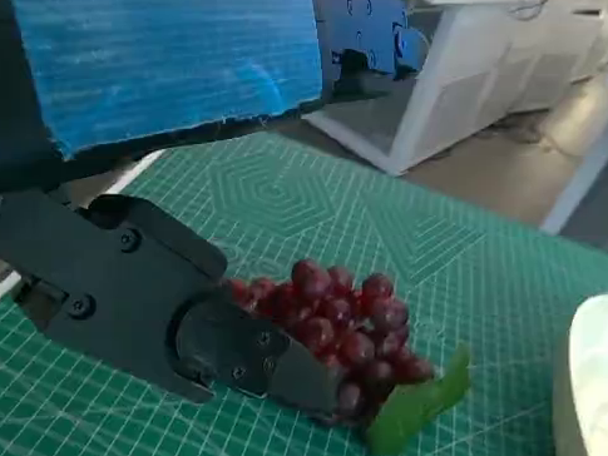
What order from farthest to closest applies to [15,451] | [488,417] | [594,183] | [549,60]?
[549,60] → [594,183] → [488,417] → [15,451]

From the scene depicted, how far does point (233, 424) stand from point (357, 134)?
1617 millimetres

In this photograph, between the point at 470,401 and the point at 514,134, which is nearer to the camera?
the point at 470,401

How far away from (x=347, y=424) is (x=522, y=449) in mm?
104

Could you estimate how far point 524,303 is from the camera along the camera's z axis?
0.370 meters

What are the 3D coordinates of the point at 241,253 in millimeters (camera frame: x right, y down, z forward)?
(-42, 17, 339)

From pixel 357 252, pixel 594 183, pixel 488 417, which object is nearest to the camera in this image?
pixel 488 417

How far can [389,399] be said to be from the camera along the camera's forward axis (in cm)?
22.7

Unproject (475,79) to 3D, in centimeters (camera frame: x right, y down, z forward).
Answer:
(65.0, -56.2, 179.7)

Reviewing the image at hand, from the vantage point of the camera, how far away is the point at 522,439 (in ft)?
0.917

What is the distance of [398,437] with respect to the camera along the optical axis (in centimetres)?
24.0

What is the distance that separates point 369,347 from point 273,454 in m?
0.068

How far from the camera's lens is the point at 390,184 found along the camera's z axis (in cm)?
45.4

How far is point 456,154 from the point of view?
2029 mm

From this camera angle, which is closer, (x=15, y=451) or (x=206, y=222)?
(x=15, y=451)

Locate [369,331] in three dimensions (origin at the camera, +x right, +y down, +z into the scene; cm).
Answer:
(3.4, 5.3, 25.6)

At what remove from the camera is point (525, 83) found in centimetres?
227.9

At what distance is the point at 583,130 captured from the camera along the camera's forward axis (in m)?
2.680

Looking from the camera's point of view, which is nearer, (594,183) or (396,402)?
(396,402)

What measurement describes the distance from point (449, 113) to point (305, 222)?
61.41 inches

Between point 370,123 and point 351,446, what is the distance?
1581 mm

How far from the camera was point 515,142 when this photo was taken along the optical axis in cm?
229.6

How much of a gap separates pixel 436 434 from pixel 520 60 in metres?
2.141
